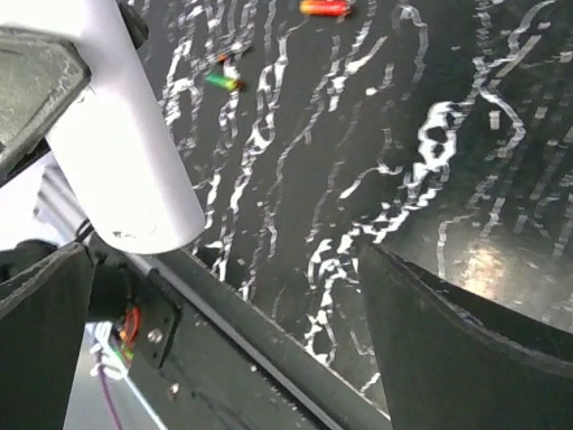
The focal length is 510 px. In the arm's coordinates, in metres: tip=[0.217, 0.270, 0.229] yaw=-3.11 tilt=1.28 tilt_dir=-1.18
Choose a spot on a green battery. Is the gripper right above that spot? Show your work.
Green battery: at (229, 84)
Going straight down, the gripper lands at: (517, 281)
Offset right in the image ≈ -0.215 m
Offset up in the image ≈ 0.192 m
Image right, in the arm's axes = (cos(yaw), sin(yaw)) = (cos(-3.11), sin(-3.11)) = (-1.000, -0.032)
Image up, in the arm's axes = (-sin(yaw), cos(yaw)) = (0.032, -1.000)
Move = offset right · image right + offset up · image up = -0.215 · (-1.000, -0.032) + 0.192 · (0.032, -1.000) = (0.221, -0.185) m
Goal = tip + move = (0.217, 0.270) + (0.221, -0.185) = (0.438, 0.085) m
Length of the move = √(0.221² + (-0.185)²) = 0.288 m
Lined up (within 0.02 m)? 0.288 ≥ 0.02, so no
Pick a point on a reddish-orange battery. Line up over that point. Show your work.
Reddish-orange battery: at (313, 8)
Going straight down, the gripper lands at: (517, 281)
Offset right in the image ≈ -0.113 m
Offset up in the image ≈ 0.220 m
Image right, in the arm's axes = (cos(yaw), sin(yaw)) = (cos(-3.11), sin(-3.11)) = (-1.000, -0.032)
Image up, in the arm's axes = (-sin(yaw), cos(yaw)) = (0.032, -1.000)
Move = offset right · image right + offset up · image up = -0.113 · (-1.000, -0.032) + 0.220 · (0.032, -1.000) = (0.120, -0.216) m
Goal = tip + move = (0.217, 0.270) + (0.120, -0.216) = (0.337, 0.054) m
Length of the move = √(0.120² + (-0.216)²) = 0.247 m
Lined up to begin with (within 0.02 m)? 0.247 ≥ 0.02, so no
